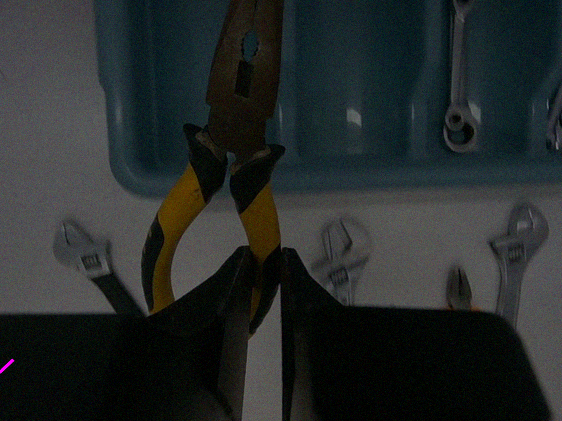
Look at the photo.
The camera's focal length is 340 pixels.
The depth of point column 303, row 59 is 328 mm.
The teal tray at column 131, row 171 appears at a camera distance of 251 mm.
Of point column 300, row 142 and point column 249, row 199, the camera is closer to point column 249, row 199.
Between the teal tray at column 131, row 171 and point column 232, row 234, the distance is 130 mm.
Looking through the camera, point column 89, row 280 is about 343 mm away.
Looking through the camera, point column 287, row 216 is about 358 mm away.
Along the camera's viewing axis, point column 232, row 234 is 354 mm out.
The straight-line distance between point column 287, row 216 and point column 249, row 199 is 240 mm.
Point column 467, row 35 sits 352 mm from the camera.
